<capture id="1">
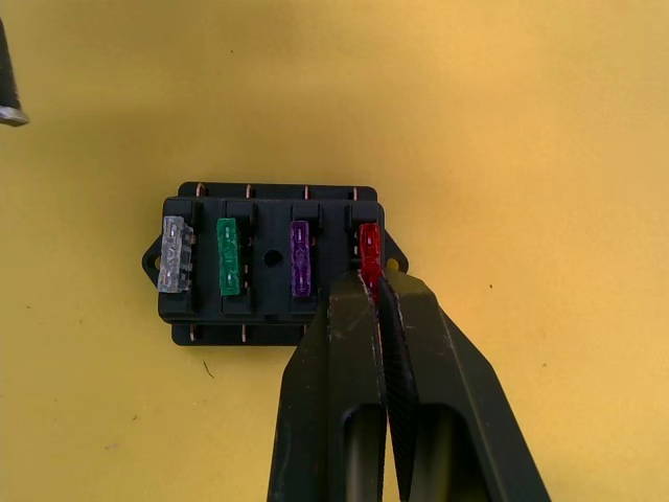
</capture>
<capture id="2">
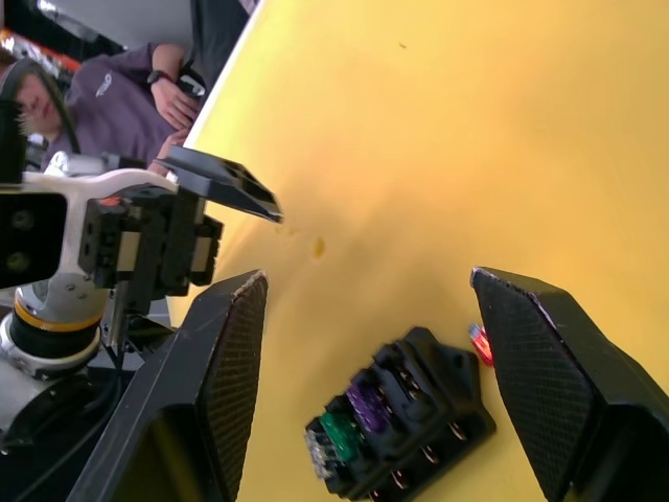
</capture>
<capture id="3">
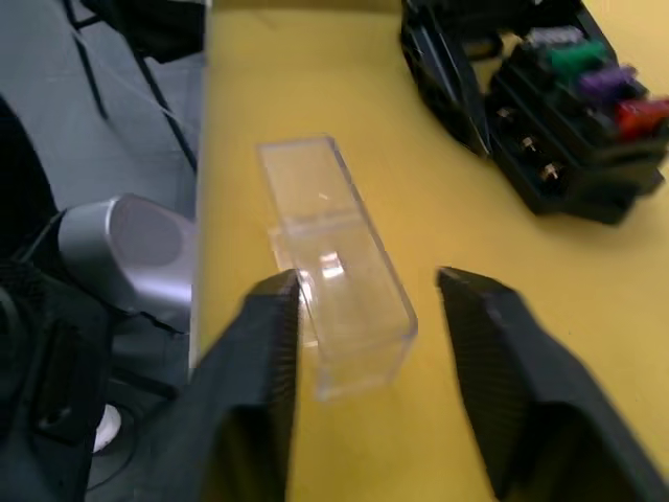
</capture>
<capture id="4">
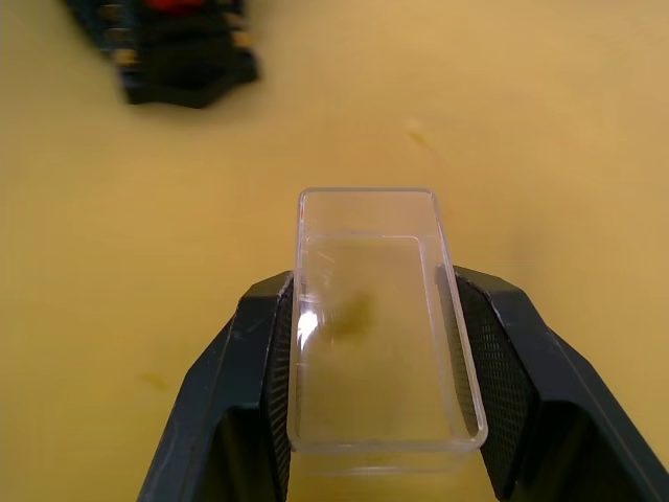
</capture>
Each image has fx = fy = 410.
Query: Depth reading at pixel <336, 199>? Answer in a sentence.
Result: The distance between the lens and pixel <336, 199> is 10 cm.
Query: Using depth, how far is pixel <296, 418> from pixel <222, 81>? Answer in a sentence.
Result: The distance of pixel <296, 418> from pixel <222, 81> is about 13 cm.
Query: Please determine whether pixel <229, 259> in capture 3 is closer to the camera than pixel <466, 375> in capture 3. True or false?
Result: False
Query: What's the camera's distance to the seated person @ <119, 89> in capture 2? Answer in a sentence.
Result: Measured from the camera, the seated person @ <119, 89> in capture 2 is 121 cm away.
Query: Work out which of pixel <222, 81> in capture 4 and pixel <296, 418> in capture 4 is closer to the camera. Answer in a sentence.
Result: In the comparison between pixel <222, 81> in capture 4 and pixel <296, 418> in capture 4, the closer to the camera is pixel <296, 418> in capture 4.
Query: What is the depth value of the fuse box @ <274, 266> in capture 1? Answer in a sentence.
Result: The distance from the camera to the fuse box @ <274, 266> in capture 1 is 12 cm.
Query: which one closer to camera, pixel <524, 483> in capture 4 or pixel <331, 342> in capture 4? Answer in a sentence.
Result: In the comparison between pixel <524, 483> in capture 4 and pixel <331, 342> in capture 4, the closer to the camera is pixel <524, 483> in capture 4.
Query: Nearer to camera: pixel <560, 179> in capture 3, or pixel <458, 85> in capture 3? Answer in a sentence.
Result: The nearer to the camera, of pixel <560, 179> in capture 3 and pixel <458, 85> in capture 3, is pixel <560, 179> in capture 3.
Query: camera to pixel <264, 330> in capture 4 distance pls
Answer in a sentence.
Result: From the lens, pixel <264, 330> in capture 4 is about 7 cm away.
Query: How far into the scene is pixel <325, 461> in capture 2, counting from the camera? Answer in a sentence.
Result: The range from the camera to pixel <325, 461> in capture 2 is 17 cm.
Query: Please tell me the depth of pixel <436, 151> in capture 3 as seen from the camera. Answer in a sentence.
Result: Seen from the camera, pixel <436, 151> in capture 3 lies at a depth of 17 cm.
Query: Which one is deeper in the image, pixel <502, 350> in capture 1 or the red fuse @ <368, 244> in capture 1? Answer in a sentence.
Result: Of the red fuse @ <368, 244> in capture 1 and pixel <502, 350> in capture 1, the camera is farther from pixel <502, 350> in capture 1.
